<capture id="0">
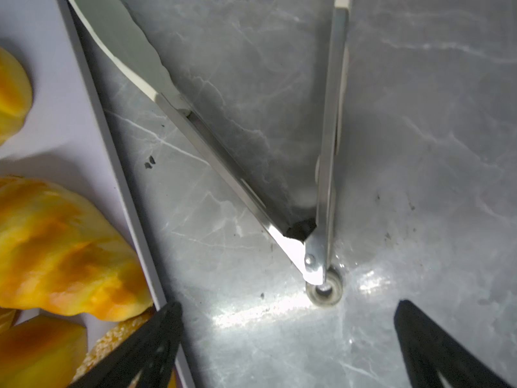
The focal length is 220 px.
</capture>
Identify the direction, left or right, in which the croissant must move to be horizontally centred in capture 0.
right

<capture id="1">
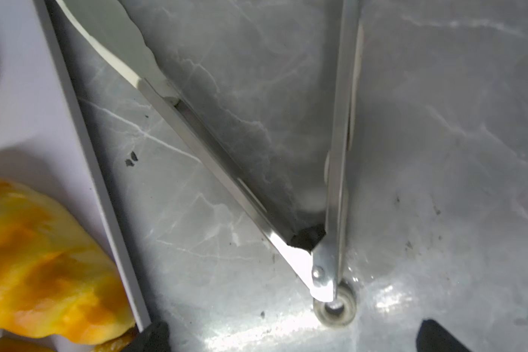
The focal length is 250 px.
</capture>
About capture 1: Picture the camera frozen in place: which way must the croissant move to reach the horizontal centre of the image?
right

